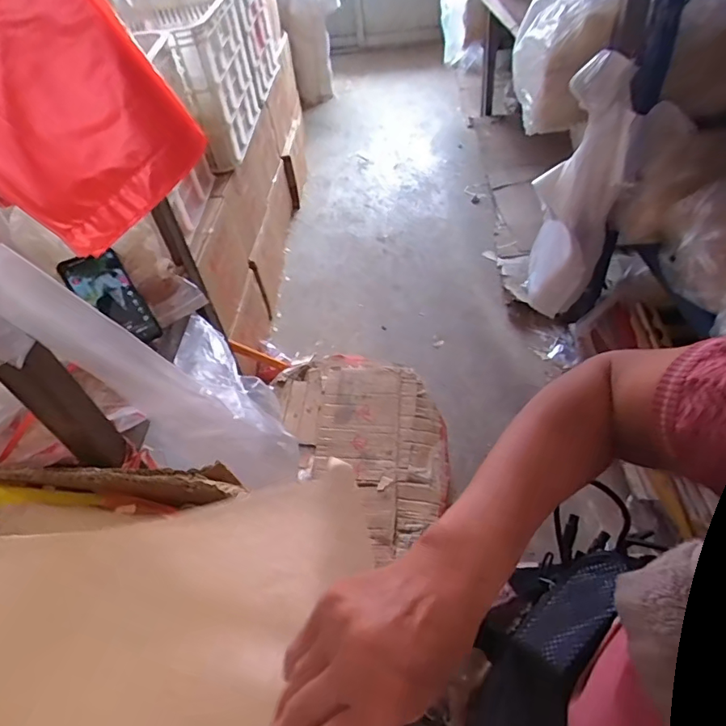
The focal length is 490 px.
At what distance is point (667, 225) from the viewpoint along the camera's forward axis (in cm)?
81.3

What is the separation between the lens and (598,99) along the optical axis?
0.85 metres

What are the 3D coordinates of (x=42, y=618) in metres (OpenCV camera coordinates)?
(-0.233, 0.185, 0.358)

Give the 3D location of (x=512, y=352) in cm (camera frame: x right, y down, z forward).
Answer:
(39.4, -2.7, 129.7)

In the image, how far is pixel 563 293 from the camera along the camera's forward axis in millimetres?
1101

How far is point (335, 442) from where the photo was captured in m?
0.99

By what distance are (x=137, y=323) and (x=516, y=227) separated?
3.875 ft

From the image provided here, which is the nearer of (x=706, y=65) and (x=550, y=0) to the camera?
(x=706, y=65)

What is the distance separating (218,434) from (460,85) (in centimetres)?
248.9

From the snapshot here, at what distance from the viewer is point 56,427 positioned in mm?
491

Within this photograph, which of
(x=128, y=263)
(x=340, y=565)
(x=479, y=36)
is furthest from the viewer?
(x=479, y=36)

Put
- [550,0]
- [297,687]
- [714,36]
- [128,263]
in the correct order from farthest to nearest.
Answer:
[550,0], [714,36], [128,263], [297,687]

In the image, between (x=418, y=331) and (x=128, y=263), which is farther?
(x=418, y=331)

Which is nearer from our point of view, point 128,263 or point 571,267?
point 128,263

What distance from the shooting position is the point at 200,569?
0.38m

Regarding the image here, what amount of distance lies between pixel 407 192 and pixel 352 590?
1861 mm

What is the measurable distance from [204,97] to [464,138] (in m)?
1.29

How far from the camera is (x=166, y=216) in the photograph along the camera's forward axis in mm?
720

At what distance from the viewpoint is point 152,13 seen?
4.271 feet

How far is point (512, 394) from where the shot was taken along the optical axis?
117.4cm

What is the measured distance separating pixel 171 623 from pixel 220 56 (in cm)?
123.5

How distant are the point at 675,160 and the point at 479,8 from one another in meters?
1.28

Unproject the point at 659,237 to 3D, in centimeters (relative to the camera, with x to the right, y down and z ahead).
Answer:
(52.4, -22.2, 87.3)
